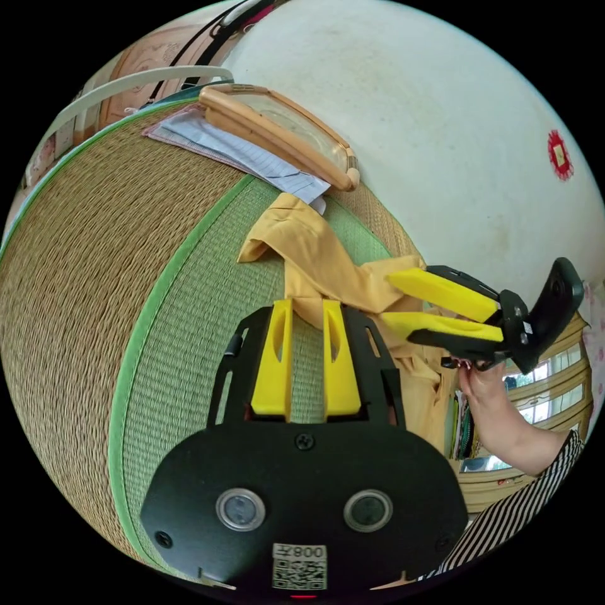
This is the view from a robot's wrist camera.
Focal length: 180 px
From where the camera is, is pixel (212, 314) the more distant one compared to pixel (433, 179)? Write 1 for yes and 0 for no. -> 0
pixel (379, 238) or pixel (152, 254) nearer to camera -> Pixel (152, 254)
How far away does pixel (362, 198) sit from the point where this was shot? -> 0.651 metres
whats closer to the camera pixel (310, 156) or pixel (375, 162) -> Pixel (310, 156)
